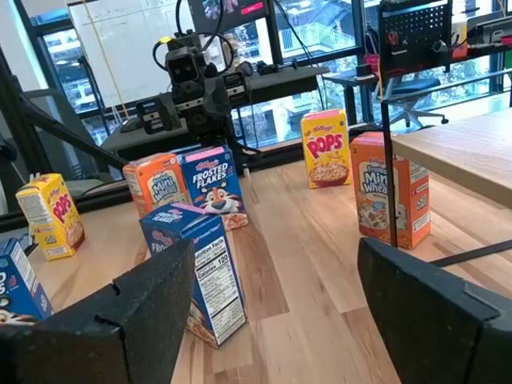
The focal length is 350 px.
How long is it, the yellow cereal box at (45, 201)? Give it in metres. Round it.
My estimate is 0.13 meters.
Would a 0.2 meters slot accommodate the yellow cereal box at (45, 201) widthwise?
yep
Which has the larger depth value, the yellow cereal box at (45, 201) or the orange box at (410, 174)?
The farther one is the yellow cereal box.
